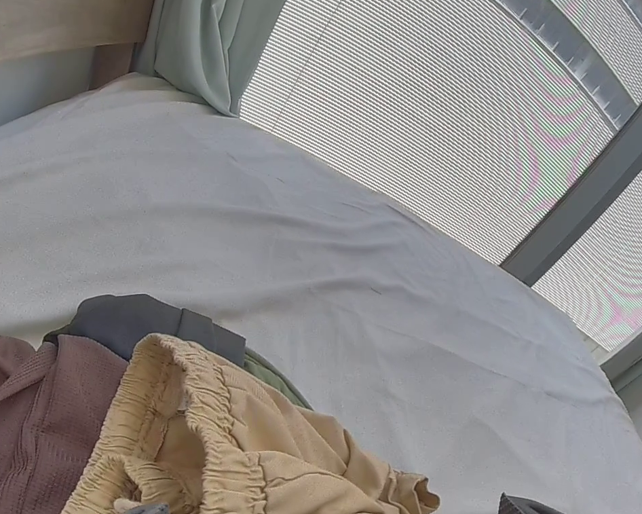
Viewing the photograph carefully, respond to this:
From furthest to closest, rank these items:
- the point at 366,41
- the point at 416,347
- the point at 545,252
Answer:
the point at 545,252 > the point at 366,41 > the point at 416,347

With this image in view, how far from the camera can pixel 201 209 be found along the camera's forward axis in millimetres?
517

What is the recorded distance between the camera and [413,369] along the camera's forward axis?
478 mm

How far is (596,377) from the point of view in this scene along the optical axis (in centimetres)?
101.5

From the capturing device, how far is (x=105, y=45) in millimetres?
804

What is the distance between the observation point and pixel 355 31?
3.200 ft

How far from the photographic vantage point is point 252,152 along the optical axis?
82.8cm

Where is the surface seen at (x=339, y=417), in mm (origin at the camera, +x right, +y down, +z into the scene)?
(20, 167, 342)

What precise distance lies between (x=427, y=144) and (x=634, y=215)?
98.8cm

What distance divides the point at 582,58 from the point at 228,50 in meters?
1.171

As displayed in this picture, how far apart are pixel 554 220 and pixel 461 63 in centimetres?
76.2

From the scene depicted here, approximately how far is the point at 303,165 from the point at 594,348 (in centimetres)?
189.3

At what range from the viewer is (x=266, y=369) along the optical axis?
317 millimetres

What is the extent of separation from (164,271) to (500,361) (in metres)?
0.645

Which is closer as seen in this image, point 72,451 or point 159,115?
point 72,451

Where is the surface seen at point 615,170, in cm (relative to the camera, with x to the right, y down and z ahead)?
(114.2, -39.6, 114.1)

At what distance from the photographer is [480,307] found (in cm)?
83.5

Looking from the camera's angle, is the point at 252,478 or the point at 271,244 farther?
the point at 271,244

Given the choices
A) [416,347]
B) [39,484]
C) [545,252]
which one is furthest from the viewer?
[545,252]

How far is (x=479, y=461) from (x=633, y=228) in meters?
1.511

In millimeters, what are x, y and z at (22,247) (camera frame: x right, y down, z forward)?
(-302, -24, 295)

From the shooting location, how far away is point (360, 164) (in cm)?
121.2

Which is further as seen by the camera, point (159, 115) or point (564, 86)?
point (564, 86)
